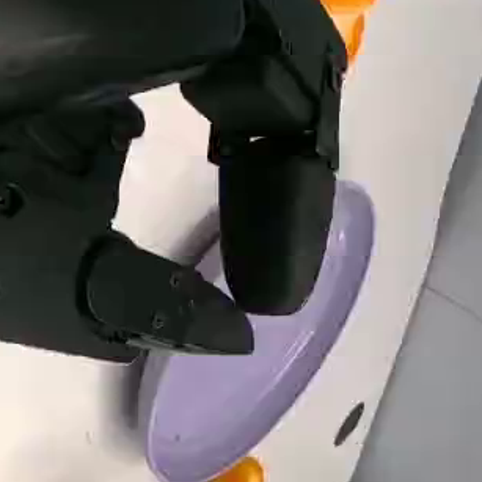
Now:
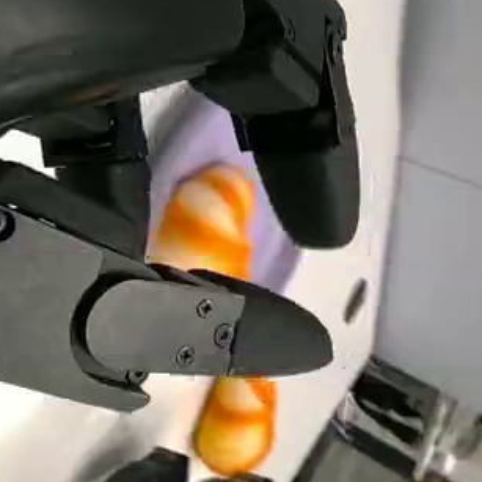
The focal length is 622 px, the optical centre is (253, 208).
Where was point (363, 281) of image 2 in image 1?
[361, 406]
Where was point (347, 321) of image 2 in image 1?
[337, 443]
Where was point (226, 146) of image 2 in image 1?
hidden
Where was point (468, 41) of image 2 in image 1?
out of view
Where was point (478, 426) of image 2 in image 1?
out of view
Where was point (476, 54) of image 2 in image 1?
out of view
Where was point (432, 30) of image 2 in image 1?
out of view
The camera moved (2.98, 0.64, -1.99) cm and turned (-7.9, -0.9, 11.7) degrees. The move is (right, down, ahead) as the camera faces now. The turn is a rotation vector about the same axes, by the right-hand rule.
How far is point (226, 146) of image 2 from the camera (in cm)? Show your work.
In image 1: hidden, so can't triangulate
Depth by eye ≈ 33.3 cm
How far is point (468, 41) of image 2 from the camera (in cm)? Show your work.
In image 1: out of view, so can't triangulate
Depth by eye ≈ 49.7 cm
